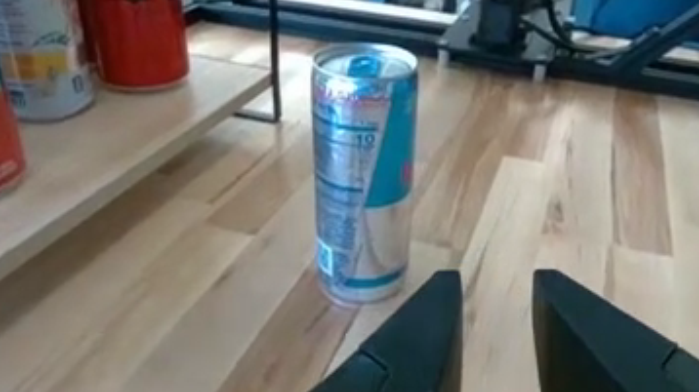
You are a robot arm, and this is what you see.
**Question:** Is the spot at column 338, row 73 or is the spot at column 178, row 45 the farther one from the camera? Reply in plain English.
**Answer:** Of the spot at column 338, row 73 and the spot at column 178, row 45, the more distant from the viewpoint is the spot at column 178, row 45.

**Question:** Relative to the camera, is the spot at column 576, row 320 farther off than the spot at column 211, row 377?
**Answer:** no

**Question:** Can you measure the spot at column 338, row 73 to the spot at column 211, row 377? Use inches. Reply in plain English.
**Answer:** Taking depth into account, the spot at column 338, row 73 and the spot at column 211, row 377 are 6.2 in apart.

